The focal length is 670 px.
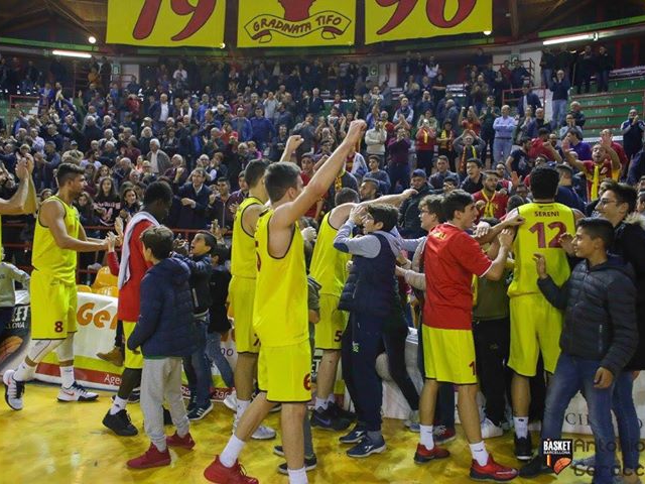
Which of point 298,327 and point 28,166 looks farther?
point 28,166

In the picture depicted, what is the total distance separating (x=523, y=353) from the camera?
524 centimetres

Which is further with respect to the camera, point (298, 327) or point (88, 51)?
point (88, 51)

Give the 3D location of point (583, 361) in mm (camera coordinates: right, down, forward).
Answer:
(1795, 823, 4609)

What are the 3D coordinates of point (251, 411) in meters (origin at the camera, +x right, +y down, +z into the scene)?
(-0.49, 1.16, 4.58)

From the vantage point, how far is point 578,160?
10.1 metres

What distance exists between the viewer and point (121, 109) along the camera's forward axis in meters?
22.1

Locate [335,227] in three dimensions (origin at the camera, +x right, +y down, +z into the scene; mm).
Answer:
(114, -132, 6035)

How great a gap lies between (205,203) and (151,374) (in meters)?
6.88

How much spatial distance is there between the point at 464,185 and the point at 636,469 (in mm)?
5915

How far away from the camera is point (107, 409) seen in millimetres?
6635

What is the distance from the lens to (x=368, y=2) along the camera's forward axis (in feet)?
72.9

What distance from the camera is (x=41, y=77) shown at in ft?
89.0

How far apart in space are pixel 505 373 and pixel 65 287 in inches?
168

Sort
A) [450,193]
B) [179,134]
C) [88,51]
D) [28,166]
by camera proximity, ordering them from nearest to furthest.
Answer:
[450,193] < [28,166] < [179,134] < [88,51]

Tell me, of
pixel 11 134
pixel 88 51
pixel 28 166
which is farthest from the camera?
pixel 88 51

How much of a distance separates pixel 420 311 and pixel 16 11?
27.1 meters

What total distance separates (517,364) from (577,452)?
100 centimetres

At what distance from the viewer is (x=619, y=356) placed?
4.35 m

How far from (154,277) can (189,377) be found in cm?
176

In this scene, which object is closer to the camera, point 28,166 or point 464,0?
point 28,166

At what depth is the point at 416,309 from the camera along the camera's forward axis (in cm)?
692

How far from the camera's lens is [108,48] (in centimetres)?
2765
